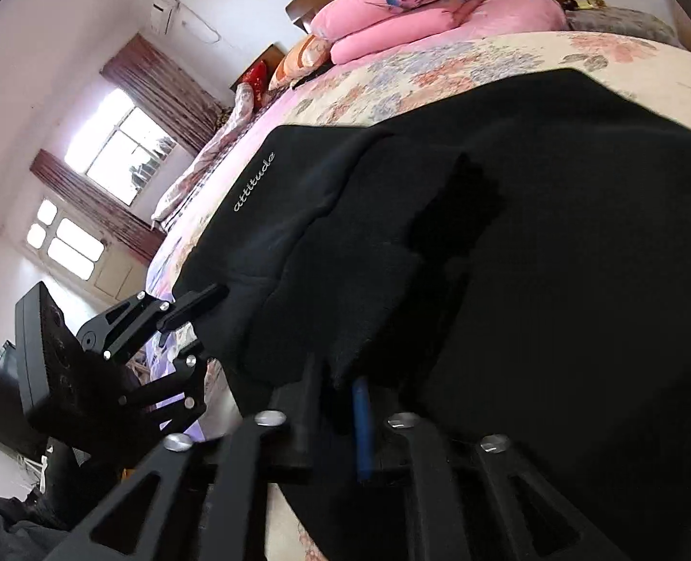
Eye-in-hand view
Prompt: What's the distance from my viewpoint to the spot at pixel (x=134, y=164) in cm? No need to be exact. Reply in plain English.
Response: The z-distance from the camera to the spot at pixel (x=134, y=164) is 296 cm.

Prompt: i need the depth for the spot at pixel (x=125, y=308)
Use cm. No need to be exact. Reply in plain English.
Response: The distance between the lens and the spot at pixel (x=125, y=308) is 18 cm.

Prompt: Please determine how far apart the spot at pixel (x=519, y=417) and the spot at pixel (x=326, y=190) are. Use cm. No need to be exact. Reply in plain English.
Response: The Euclidean distance from the spot at pixel (x=519, y=417) to the spot at pixel (x=326, y=190) measures 14 cm.

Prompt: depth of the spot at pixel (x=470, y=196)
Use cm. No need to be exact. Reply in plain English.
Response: Seen from the camera, the spot at pixel (x=470, y=196) lies at a depth of 13 cm.

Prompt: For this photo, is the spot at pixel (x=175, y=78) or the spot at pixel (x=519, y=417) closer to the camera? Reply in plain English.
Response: Measured from the camera, the closer of the spot at pixel (x=175, y=78) and the spot at pixel (x=519, y=417) is the spot at pixel (x=519, y=417).

